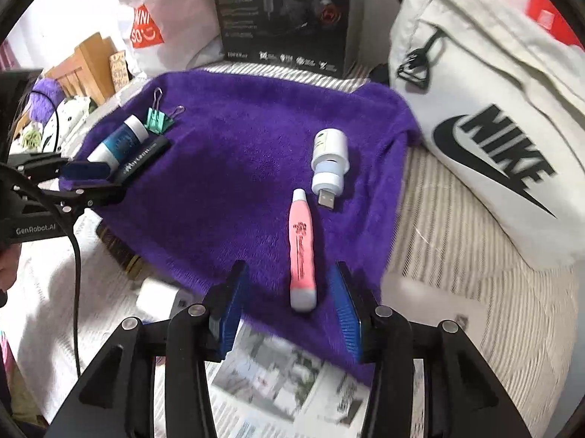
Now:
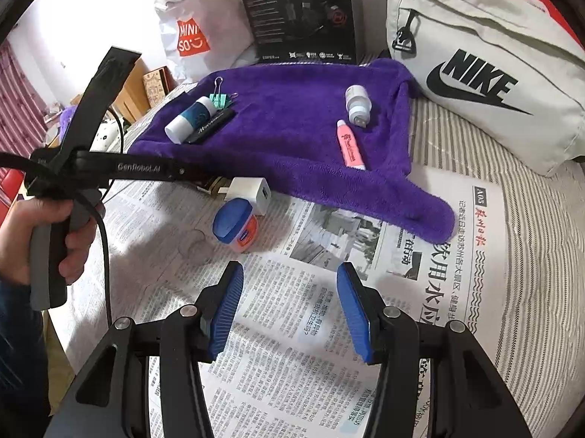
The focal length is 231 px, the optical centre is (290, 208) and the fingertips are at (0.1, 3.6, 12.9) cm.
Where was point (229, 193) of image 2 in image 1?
[139, 303]
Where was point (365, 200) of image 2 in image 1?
[304, 341]
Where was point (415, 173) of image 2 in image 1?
[387, 291]
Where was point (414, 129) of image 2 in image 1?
[401, 203]
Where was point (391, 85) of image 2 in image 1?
[383, 131]
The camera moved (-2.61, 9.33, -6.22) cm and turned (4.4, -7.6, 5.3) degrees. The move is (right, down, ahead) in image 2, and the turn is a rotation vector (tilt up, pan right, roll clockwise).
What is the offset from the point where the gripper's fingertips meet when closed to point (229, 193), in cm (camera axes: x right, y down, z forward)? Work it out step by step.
In image 1: (139, 303)
Lens distortion: too large to triangulate
Estimated depth ≈ 18.8 cm
Right of the camera ≈ -5.1 cm
Down from the camera ≈ -1.3 cm
Offset = (right, down, depth) − fingertips = (-5.1, -1.3, 18.8) − (0.1, 3.6, 12.9) = (-5.2, -4.9, 5.9) cm
Between the fingers? no
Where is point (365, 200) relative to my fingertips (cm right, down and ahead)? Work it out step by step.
In image 1: (304, 341)
Lens distortion: too large to triangulate
Estimated depth ≈ 16.8 cm
Right of the camera ≈ 5.7 cm
Down from the camera ≈ -0.7 cm
Offset = (right, down, depth) − fingertips = (5.7, -0.7, 16.8) − (0.1, 3.6, 12.9) = (5.6, -4.3, 3.9) cm
Between the fingers? no
